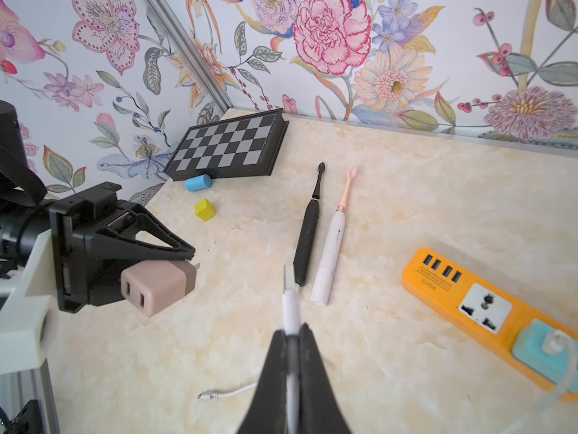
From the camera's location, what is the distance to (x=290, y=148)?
1.752ft

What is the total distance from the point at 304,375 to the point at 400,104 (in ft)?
1.533

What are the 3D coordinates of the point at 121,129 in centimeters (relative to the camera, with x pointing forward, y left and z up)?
(62.5, 43.3, 21.2)

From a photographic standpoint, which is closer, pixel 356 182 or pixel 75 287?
pixel 75 287

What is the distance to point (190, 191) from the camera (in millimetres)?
592

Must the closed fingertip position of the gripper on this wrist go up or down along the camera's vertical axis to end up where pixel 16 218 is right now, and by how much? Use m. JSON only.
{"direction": "up", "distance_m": 0.046}

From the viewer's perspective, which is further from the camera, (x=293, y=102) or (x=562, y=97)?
(x=293, y=102)

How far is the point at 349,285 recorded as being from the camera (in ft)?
1.113

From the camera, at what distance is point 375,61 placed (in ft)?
1.281

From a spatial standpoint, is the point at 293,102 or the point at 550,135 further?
the point at 293,102

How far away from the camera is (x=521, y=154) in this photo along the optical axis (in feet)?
1.093

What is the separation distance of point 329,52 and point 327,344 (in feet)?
1.444

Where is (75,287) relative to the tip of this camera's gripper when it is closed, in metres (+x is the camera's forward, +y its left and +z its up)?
(0.104, 0.175, -0.006)

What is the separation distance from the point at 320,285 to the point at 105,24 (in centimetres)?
70.0

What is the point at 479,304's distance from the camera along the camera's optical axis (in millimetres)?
247

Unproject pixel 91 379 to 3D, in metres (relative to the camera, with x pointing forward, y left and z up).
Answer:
(0.440, 0.346, -0.267)

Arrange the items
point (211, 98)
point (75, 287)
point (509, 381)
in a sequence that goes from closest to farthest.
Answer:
point (75, 287)
point (509, 381)
point (211, 98)

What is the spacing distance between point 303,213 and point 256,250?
104 mm

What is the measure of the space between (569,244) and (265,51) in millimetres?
564

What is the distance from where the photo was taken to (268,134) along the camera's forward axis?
20.72 inches

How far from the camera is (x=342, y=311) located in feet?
1.070

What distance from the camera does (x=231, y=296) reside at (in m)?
0.408

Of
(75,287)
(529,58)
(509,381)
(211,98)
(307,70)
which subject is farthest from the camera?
(211,98)

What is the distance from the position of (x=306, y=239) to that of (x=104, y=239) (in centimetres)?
25.4

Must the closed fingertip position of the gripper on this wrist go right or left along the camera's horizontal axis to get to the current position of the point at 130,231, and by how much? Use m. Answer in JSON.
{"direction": "left", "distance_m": 0.148}

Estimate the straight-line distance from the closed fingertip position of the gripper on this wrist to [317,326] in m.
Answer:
0.252

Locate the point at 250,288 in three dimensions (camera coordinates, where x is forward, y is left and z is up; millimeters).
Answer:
(401, 62, -107)
